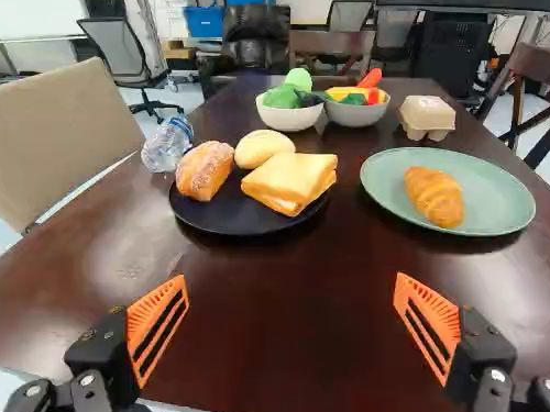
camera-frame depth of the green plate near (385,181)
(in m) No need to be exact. It's 0.44 meters away.
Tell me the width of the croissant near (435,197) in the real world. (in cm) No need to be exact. Best guess: 7 centimeters.
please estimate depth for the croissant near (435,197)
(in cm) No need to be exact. The croissant near (435,197) sits about 36 centimeters away.
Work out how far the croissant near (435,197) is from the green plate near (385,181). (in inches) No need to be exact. Looks like 4 inches.
